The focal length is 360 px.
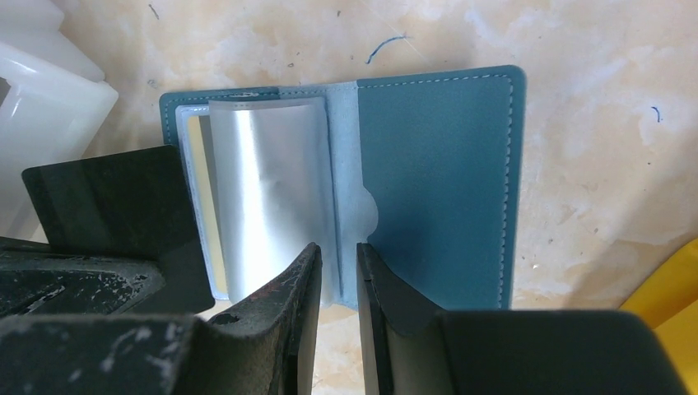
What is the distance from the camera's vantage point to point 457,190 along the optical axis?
122 millimetres

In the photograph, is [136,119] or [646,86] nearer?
[646,86]

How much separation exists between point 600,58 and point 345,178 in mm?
108

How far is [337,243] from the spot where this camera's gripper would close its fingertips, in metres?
0.013

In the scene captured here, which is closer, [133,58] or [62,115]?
[62,115]

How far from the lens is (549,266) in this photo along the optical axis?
6.16 inches

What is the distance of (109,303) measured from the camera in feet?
0.487

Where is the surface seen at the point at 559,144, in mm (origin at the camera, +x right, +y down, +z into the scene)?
(85, -23, 143)

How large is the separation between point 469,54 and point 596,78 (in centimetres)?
4.9

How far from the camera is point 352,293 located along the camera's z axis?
167 mm

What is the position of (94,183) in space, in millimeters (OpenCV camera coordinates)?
(-103, -7, 142)

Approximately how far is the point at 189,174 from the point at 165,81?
4.4cm

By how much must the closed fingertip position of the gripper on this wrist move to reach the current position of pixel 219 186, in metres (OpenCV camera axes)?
(-0.052, -0.026, 0.004)

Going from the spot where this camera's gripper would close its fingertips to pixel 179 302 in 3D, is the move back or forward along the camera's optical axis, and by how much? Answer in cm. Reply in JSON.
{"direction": "forward", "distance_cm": 2.3}

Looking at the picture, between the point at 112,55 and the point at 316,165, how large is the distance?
0.372 feet

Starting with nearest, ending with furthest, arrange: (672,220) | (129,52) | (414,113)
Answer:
(414,113) → (672,220) → (129,52)

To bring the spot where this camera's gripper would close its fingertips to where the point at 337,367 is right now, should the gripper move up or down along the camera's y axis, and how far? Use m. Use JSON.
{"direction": "down", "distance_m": 0.069}

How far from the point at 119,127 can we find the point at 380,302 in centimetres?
16.1

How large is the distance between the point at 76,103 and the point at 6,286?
0.071 m

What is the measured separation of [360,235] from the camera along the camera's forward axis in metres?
0.151

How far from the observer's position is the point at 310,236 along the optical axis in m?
0.154

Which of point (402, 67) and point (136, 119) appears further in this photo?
point (136, 119)

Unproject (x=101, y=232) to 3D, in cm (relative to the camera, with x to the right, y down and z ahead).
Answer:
(-10.4, 1.4, 14.8)

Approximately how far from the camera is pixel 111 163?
145 mm

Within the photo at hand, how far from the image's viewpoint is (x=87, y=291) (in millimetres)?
142

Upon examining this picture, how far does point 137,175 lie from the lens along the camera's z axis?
15.2cm

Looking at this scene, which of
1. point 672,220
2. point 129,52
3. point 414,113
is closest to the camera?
point 414,113
